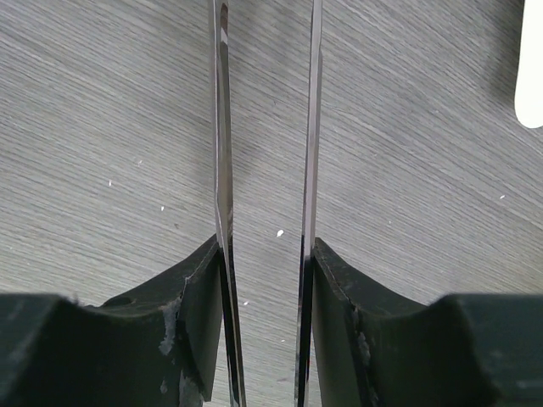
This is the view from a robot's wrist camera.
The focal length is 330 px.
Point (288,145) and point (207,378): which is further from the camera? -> Probably point (288,145).
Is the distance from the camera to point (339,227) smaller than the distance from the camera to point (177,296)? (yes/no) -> no
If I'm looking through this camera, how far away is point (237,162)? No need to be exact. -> About 210 mm.
